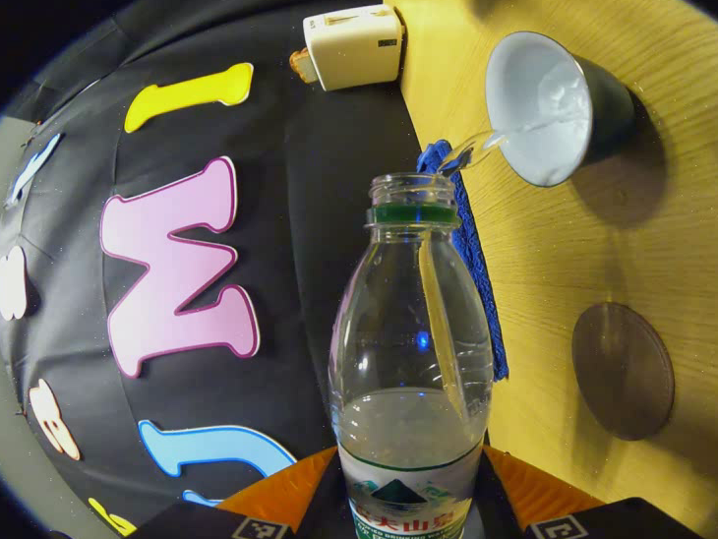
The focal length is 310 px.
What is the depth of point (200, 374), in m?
0.384
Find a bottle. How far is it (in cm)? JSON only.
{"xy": [411, 342], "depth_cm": 9.4}
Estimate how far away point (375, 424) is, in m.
0.096
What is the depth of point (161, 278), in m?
0.372
